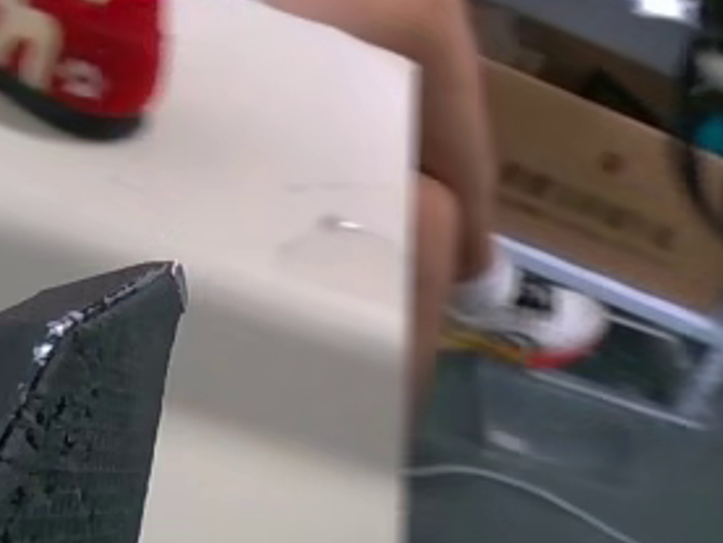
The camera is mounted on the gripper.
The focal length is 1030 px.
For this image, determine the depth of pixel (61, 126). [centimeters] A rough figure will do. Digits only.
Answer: 45
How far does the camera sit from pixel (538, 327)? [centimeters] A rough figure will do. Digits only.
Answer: 122
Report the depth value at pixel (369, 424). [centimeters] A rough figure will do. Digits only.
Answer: 37
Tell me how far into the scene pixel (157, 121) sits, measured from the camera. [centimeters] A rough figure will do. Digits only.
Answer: 49
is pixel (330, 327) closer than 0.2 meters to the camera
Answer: No.
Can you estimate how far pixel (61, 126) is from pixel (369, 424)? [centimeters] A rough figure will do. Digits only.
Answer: 19
